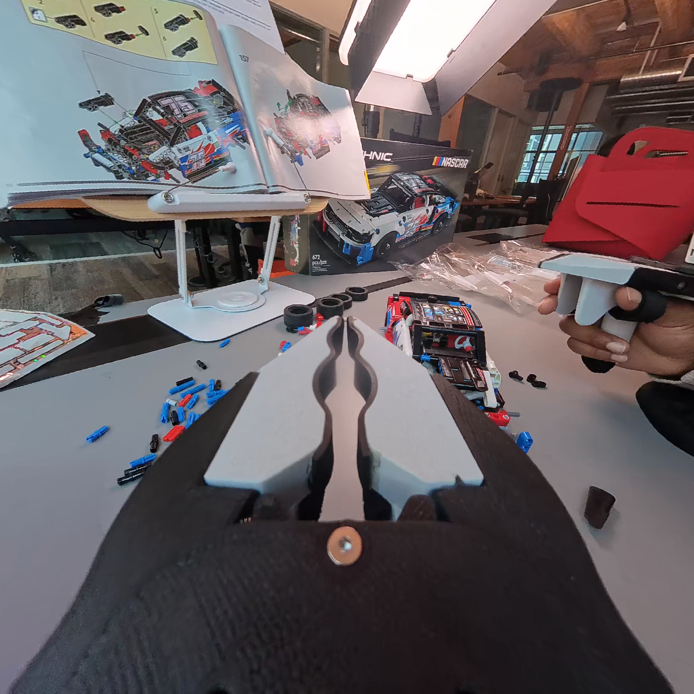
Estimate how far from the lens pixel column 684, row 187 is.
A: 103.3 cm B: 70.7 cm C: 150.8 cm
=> B: 70.7 cm
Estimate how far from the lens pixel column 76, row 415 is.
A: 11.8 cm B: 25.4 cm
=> B: 25.4 cm
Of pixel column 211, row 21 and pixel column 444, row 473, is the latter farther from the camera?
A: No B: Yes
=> A: No
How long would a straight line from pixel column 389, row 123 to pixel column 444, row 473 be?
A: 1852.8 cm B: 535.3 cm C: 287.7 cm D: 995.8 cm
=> B: 535.3 cm
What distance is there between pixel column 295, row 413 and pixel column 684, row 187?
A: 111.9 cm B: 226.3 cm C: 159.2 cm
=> A: 111.9 cm
